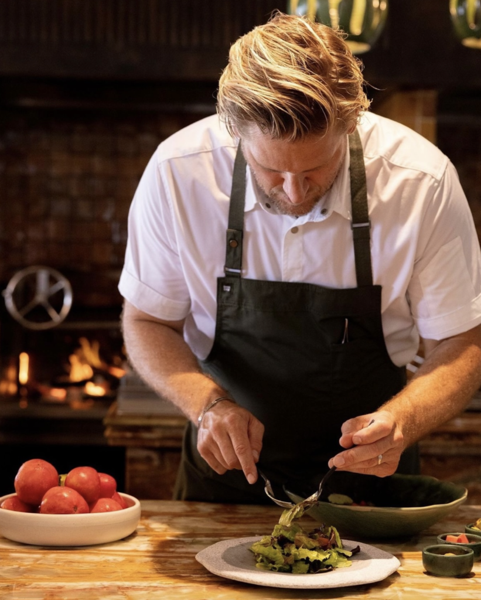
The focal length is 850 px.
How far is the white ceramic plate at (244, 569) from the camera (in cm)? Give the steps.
Edge pixels: (195, 558), (399, 567)
Real size ~ 33.5 cm
Size in the image = sqrt((399 - 195)**2 + (567 - 558)**2) = 204 px
Depth = focal length * real size / size in the image = 850 * 33.5 / 204 = 139.6 cm
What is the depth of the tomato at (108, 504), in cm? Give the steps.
Edge pixels: (90, 509), (122, 507)
Real size ~ 6.1 cm
Size in the image = sqrt((122 - 90)**2 + (509 - 507)**2) = 32 px
Depth = focal length * real size / size in the image = 850 * 6.1 / 32 = 162.0 cm
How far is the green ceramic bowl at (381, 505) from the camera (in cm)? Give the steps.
Edge pixels: (324, 524), (458, 485)
Real size ~ 26.6 cm
Size in the image = sqrt((458 - 324)**2 + (524 - 485)**2) = 140 px
Depth = focal length * real size / size in the image = 850 * 26.6 / 140 = 161.5 cm
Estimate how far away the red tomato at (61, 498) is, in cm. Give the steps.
Edge pixels: (39, 507), (89, 507)
Real size ~ 9.3 cm
Size in the image = 89 - 39 = 50 px
Depth = focal length * real size / size in the image = 850 * 9.3 / 50 = 158.1 cm
